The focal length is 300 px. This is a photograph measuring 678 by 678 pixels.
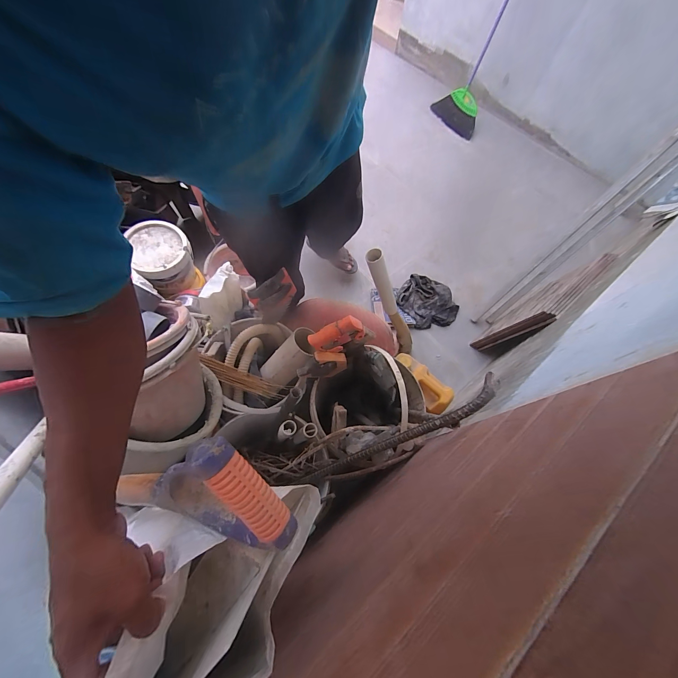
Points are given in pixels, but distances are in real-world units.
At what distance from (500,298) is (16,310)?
1.43m

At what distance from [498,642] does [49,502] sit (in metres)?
0.32

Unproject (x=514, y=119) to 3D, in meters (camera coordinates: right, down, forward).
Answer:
(1.056, -1.322, 1.824)

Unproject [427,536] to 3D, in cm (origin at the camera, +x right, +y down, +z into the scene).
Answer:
(8.6, 19.2, 29.4)

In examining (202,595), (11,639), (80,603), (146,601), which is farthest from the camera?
(11,639)

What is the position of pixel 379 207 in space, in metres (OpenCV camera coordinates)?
(0.205, -0.674, 1.553)

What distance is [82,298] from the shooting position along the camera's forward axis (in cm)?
26.7

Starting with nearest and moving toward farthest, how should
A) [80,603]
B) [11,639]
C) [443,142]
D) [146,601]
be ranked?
[80,603]
[146,601]
[11,639]
[443,142]

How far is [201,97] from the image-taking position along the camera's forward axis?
20.4cm

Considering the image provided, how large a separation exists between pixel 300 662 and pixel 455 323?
1214 mm

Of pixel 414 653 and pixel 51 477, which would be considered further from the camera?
pixel 51 477

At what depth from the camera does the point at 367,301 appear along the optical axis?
4.402 ft

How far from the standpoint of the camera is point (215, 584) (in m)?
0.33

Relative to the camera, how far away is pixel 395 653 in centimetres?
18.9

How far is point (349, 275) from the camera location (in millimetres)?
1376

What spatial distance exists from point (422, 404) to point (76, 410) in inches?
28.10

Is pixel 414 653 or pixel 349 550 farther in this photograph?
pixel 349 550

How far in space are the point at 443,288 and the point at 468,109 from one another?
4.471ft

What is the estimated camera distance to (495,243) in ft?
4.88

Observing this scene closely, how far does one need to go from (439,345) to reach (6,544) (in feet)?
4.18

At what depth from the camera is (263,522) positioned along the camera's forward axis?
9.80 inches

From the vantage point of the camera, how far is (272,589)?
329mm

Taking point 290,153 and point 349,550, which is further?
point 349,550
